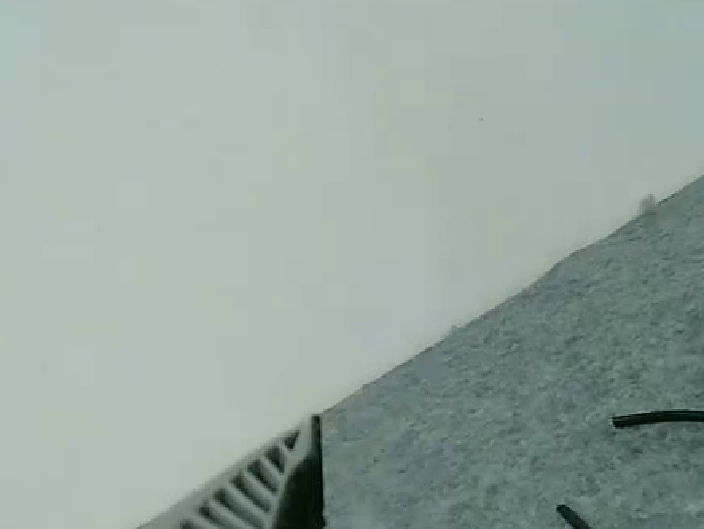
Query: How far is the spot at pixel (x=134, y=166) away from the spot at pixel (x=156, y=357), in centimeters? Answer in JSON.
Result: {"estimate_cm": 11.9}
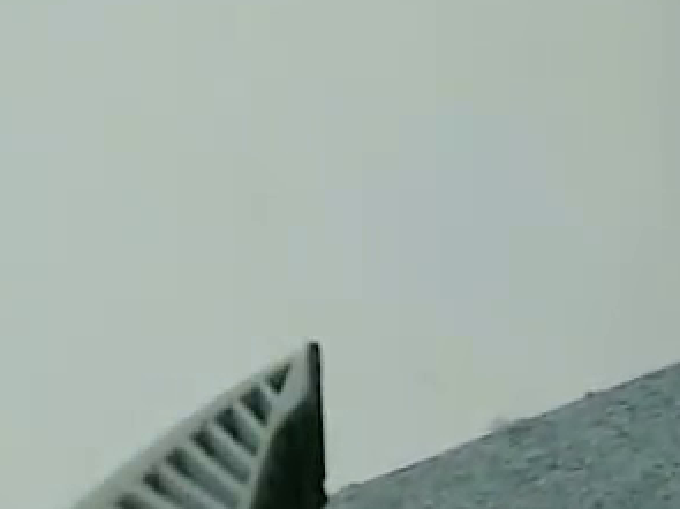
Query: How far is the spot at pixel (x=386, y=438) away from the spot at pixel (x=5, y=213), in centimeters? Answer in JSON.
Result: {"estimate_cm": 20.2}
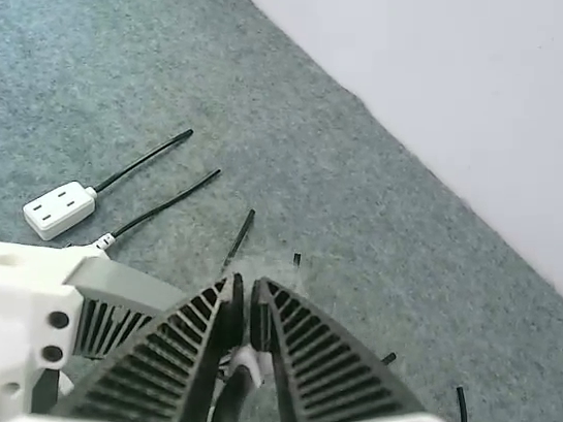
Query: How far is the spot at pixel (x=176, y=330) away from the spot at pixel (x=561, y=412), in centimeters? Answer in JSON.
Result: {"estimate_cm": 43.6}
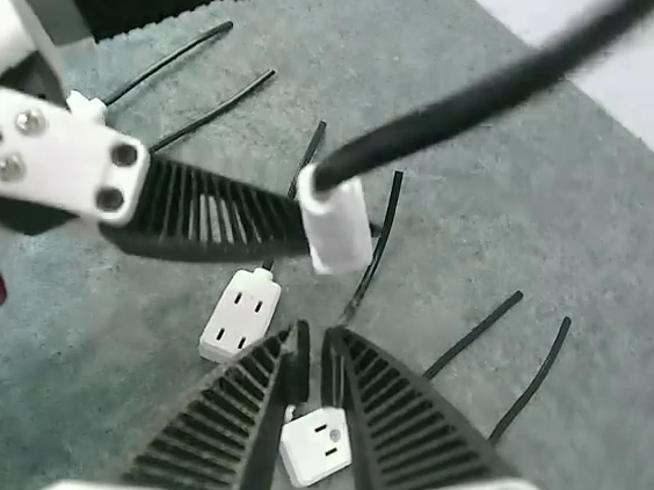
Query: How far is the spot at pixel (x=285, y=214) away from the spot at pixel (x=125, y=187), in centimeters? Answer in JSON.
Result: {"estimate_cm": 4.3}
